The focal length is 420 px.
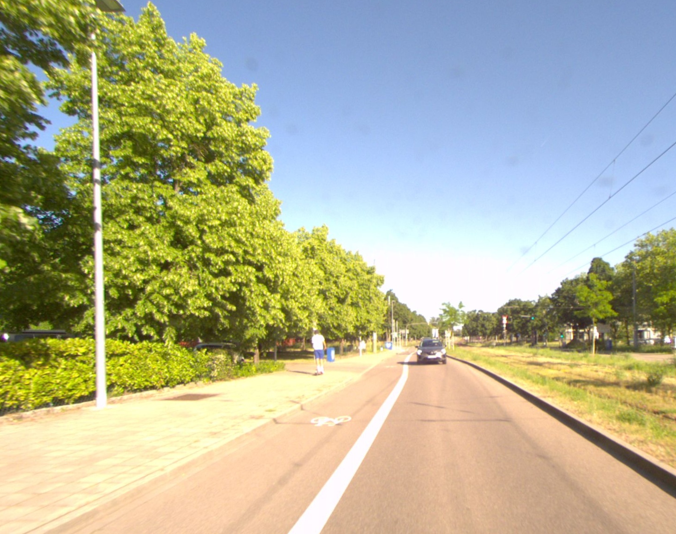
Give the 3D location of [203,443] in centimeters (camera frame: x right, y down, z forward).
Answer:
(-204, 281, 696)

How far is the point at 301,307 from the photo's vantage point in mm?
18483

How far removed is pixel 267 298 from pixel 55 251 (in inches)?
201

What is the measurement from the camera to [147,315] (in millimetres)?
11579

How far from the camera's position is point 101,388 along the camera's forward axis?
1010 cm

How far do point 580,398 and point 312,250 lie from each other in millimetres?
22907

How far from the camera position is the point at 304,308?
20.6 m

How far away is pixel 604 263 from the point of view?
5697 cm

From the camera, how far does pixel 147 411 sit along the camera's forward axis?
1023 cm

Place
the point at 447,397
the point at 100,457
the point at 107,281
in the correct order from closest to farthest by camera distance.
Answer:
the point at 100,457 < the point at 447,397 < the point at 107,281

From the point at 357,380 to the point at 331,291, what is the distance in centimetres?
1213

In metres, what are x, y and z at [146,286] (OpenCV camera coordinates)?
(-4.95, 0.68, 13.07)

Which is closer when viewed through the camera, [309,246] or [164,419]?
[164,419]

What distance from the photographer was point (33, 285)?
11234 mm

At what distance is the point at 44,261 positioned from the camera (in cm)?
1157

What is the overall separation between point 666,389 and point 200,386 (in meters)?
14.0

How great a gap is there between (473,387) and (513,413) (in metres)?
4.28

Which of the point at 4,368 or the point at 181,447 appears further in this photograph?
the point at 4,368

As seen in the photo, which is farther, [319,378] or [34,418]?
[319,378]

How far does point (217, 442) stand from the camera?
6983 mm

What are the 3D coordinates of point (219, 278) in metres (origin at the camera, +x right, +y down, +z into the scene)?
(-3.34, 0.46, 14.00)

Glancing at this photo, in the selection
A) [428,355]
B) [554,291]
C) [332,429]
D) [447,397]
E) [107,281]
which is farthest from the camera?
[554,291]

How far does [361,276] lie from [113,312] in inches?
1114
